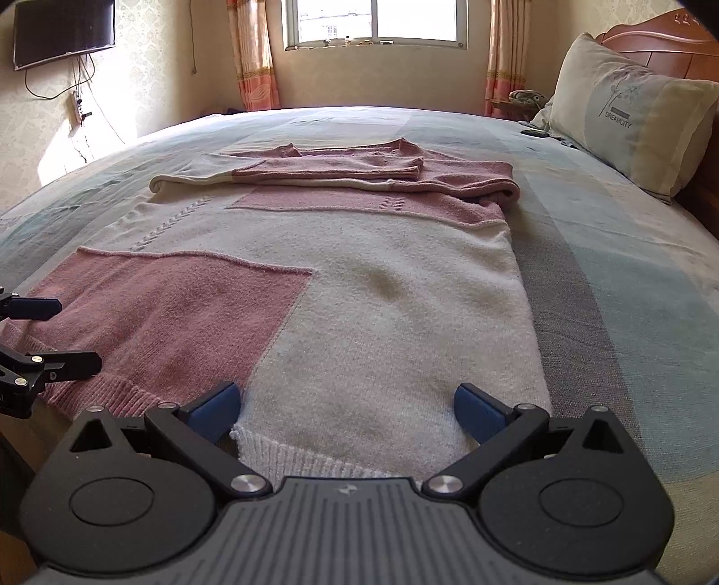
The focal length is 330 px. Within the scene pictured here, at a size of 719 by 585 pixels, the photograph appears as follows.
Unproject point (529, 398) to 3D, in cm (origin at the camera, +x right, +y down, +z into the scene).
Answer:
(8.5, 4.2, 13.7)

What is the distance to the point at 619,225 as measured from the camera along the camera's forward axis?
31.9cm

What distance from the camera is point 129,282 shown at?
23.5 centimetres

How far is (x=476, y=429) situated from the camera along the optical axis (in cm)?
11.0

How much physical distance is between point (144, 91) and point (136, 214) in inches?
87.46

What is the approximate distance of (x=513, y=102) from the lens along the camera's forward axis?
1423mm

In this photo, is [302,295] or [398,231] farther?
[398,231]

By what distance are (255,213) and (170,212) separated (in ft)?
0.41

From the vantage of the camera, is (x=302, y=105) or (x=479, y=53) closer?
(x=479, y=53)

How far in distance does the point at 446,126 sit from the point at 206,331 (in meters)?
0.88

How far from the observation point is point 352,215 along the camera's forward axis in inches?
11.76

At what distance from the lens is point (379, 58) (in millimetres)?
1999

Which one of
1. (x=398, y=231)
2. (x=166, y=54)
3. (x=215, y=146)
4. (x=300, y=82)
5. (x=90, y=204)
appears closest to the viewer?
(x=398, y=231)

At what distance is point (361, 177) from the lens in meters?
0.38

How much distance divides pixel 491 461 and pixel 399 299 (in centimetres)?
14.7

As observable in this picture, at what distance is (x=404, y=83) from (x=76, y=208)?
240.3cm

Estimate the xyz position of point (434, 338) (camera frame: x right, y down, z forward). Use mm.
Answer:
(46, 15, 177)

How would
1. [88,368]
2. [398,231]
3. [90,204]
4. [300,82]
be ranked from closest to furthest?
[88,368] → [398,231] → [90,204] → [300,82]

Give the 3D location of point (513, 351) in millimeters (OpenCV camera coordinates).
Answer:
(88, 22, 162)

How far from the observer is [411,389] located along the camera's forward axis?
0.15m

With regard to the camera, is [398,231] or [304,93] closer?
[398,231]

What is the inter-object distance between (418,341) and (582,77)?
1.04 m

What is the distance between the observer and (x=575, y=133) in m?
0.74
